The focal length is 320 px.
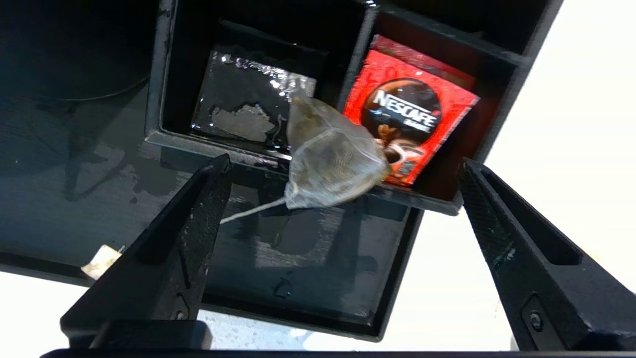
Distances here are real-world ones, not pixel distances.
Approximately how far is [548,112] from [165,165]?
0.949ft

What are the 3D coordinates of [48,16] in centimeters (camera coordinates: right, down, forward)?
(-14.8, -9.1, 17.4)

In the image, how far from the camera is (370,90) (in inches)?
6.58

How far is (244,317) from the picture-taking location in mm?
215

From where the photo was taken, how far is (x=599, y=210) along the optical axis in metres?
0.280

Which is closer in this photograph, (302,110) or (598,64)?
(302,110)

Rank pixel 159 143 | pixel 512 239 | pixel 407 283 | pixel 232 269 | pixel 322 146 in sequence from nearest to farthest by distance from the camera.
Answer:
pixel 512 239 < pixel 322 146 < pixel 159 143 < pixel 232 269 < pixel 407 283

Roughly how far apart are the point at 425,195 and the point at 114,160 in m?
0.184

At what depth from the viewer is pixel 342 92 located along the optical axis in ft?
0.474

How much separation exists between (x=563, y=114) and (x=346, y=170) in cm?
24.0

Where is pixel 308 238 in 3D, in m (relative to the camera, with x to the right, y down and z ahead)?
(-0.008, 0.038, 0.224)

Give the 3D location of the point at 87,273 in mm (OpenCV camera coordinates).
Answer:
(-145, 56, 199)

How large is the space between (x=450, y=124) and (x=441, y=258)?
12.4 cm

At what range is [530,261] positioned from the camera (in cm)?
7.6

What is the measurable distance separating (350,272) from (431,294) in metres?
0.075

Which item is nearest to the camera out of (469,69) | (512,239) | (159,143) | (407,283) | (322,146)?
(512,239)

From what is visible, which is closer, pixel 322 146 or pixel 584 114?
pixel 322 146

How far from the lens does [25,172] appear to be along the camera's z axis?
0.187 meters

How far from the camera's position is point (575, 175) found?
0.269m

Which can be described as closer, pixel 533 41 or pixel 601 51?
pixel 533 41

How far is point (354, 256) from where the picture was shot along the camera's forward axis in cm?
23.1

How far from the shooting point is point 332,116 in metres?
0.121

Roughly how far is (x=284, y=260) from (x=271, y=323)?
0.171 feet
